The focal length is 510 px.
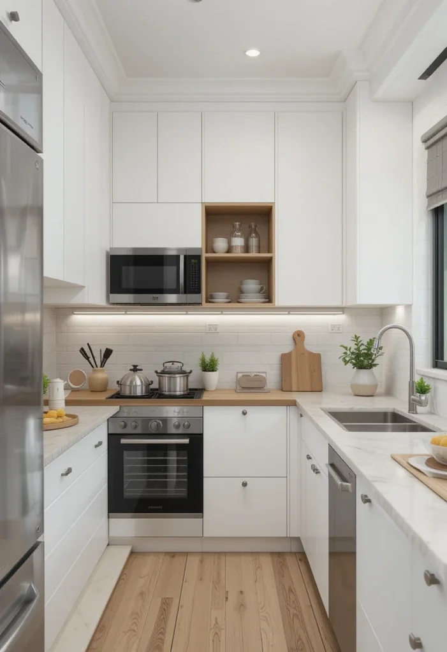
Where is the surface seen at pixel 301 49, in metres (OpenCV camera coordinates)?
(0.45, -1.59, 2.90)

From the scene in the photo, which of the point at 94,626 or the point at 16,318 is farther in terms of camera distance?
the point at 94,626

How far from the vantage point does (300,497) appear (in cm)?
309

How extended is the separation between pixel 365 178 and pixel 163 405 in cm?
183

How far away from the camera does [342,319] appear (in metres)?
3.64

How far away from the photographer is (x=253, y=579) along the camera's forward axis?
2.77 meters

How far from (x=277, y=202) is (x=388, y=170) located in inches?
27.9

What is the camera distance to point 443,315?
2.84m

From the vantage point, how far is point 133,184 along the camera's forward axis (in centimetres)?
332

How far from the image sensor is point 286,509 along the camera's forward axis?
3.11 metres

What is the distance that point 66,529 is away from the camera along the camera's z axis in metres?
2.20

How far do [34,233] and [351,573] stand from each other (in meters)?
1.59

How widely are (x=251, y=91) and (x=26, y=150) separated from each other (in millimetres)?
2334

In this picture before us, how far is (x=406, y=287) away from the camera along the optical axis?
3035mm

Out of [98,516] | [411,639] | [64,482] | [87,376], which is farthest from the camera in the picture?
[87,376]

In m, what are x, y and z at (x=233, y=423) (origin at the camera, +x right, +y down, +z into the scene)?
(0.06, 0.60, 3.11)

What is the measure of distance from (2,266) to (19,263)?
9cm

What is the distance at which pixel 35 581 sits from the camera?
1430 millimetres

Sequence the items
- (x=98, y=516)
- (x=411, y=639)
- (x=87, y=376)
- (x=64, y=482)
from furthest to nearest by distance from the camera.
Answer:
(x=87, y=376) > (x=98, y=516) > (x=64, y=482) > (x=411, y=639)

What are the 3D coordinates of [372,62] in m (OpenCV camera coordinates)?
(0.85, -1.50, 2.87)

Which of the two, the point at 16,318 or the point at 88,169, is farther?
the point at 88,169

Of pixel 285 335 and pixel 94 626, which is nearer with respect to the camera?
pixel 94 626

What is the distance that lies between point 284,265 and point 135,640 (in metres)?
2.25
